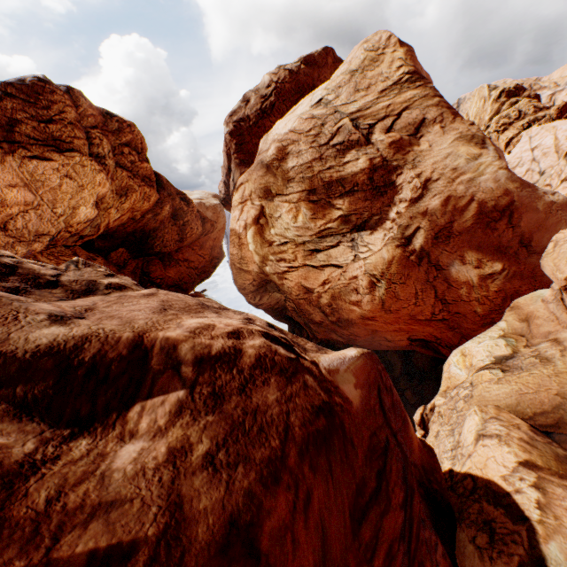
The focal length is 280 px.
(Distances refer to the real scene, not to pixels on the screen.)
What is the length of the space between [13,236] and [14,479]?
26.8m

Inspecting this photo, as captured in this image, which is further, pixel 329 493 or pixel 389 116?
pixel 389 116

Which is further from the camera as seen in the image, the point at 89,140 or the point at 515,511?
the point at 89,140

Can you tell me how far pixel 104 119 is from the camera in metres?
27.1

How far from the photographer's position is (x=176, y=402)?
4250 millimetres

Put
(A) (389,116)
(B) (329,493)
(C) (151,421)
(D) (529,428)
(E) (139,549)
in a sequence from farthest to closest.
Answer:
(A) (389,116), (D) (529,428), (B) (329,493), (C) (151,421), (E) (139,549)

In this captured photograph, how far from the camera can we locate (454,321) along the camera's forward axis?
65.9ft

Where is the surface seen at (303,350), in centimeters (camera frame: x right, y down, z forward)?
(43, 146, 617)

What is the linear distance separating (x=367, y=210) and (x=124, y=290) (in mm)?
18307

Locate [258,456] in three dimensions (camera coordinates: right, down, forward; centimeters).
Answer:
(-35, 240, 393)

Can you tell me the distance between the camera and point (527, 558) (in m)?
5.88

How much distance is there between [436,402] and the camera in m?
17.4

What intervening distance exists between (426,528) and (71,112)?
33751 millimetres

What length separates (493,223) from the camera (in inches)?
722

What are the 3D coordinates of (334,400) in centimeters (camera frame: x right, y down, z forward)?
(95, 217, 528)

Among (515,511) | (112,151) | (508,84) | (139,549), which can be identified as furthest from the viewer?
(508,84)

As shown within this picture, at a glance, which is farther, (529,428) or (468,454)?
(468,454)

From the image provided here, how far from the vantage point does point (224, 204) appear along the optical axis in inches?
2064

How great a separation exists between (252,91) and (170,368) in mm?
52319

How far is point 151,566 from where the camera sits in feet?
9.50

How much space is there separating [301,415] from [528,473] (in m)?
6.96

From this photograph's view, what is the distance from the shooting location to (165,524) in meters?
3.12

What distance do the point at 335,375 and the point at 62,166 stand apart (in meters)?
27.6
